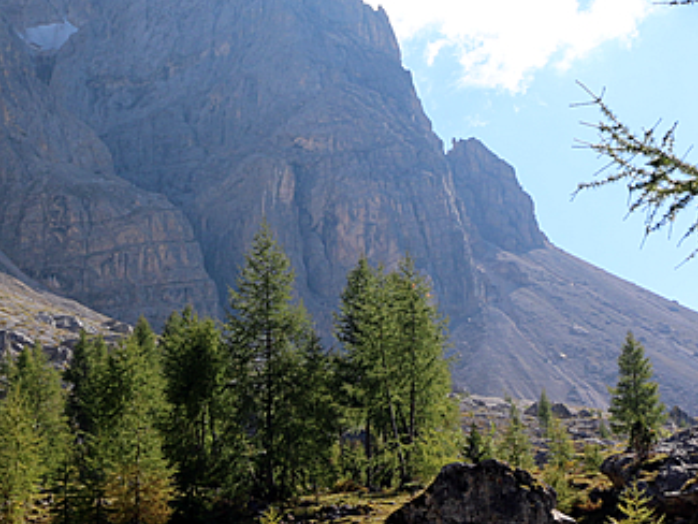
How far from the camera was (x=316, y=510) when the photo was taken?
1693 inches

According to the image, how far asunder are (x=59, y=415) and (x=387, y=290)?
25.6m

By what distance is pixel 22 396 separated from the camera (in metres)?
56.2

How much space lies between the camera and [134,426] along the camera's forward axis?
1532 inches

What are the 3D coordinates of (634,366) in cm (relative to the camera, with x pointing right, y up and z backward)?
(1849, -634, -6202)

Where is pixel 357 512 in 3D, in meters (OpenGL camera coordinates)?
(0.18, -10.73, -42.11)

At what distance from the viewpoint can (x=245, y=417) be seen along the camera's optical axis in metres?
51.3

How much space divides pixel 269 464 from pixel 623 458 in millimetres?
18167

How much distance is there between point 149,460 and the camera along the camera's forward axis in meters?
37.4

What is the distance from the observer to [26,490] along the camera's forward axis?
139 feet

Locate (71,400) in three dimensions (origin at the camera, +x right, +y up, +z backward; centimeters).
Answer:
(-1938, -922, -6311)

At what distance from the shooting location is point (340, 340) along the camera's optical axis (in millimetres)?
52869

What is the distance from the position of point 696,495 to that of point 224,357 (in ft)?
82.4

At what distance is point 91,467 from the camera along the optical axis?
123 ft

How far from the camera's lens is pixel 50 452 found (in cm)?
4982

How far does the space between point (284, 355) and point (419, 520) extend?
2292 cm

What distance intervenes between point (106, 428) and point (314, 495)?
12.9m
